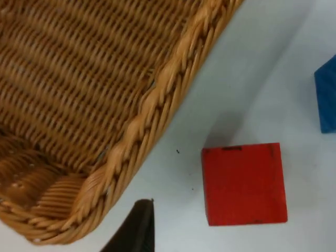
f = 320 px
Measured point to point, the basket at (152, 110) and the red cube at (244, 183) are 7.2 cm apart.
The red cube at (244, 183) is roughly 4.9 cm across.
The depth of the red cube at (244, 183) is 19.8 cm.
